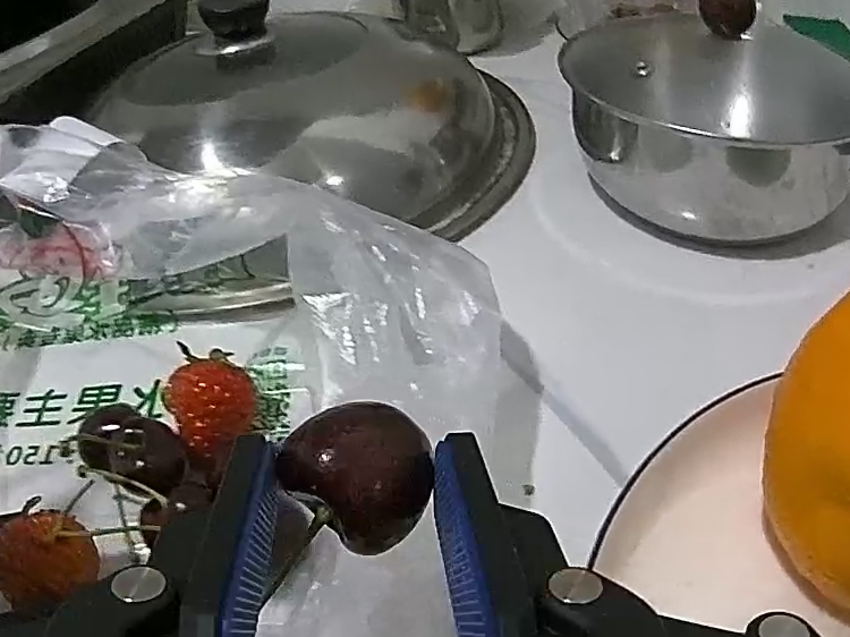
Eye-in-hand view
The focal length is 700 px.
Query: Find the true width of the dark cherry at (358, 476). [mm]
Result: 27 mm
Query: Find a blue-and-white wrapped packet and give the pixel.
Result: not in the image
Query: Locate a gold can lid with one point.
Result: can't see any gold can lid
Query: Locate a large pan lid and estimate the distance from the camera (mm).
Result: (319, 119), 343 mm
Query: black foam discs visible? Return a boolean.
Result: false
